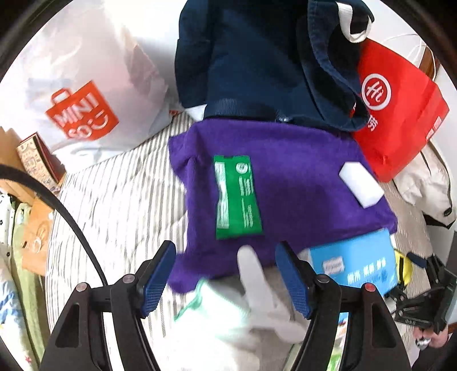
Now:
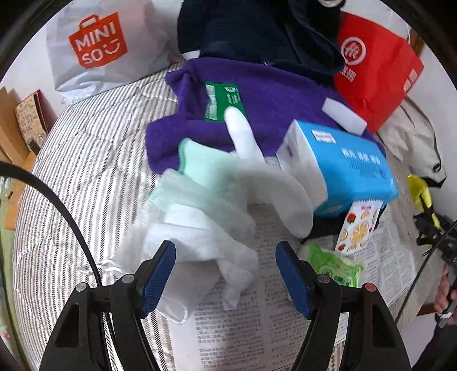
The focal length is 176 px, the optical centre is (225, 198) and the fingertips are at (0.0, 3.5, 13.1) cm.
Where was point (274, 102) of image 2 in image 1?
[289, 181]
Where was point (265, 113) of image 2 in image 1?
[280, 205]
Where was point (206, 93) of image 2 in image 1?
[215, 178]
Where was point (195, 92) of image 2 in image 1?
[203, 179]
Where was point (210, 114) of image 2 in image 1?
[221, 219]
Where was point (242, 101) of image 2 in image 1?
[255, 188]
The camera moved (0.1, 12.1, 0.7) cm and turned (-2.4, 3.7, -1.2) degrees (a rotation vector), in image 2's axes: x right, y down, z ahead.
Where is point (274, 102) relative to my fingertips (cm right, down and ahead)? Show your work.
In image 1: (289, 181)
Lens distortion: too large to triangulate
Depth by eye ≈ 25.2 cm
Right of the camera ≈ 8.0 cm
Down from the camera ≈ -15.9 cm
Offset = (right, down, depth) − fingertips = (8.0, -15.9, 25.2) − (0.0, 3.5, 13.1) = (8.0, -19.4, 12.1) cm
Between the fingers? no
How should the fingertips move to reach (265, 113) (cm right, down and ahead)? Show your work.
In image 1: (280, 205)
Lens distortion: too large to triangulate
Depth by eye ≈ 23.0 cm
Right of the camera ≈ 5.8 cm
Down from the camera ≈ -12.4 cm
Offset = (right, down, depth) − fingertips = (5.8, -12.4, 23.0) − (0.0, 3.5, 13.1) = (5.8, -15.9, 9.9) cm
Between the fingers? no
